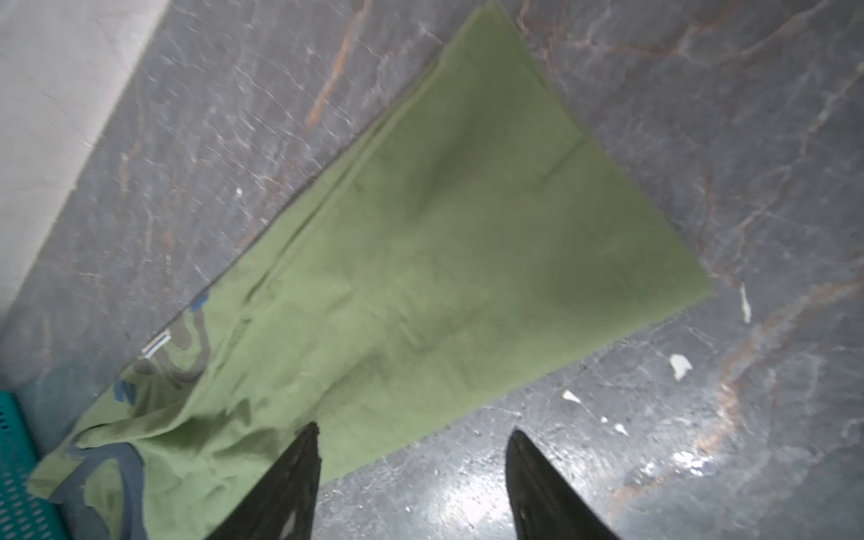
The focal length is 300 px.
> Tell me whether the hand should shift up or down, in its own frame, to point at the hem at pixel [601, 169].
up
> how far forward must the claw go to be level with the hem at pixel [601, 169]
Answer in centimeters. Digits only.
8.3
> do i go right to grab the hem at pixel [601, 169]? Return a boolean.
True
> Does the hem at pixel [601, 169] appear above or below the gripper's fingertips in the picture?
Above
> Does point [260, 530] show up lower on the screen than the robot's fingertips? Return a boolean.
True
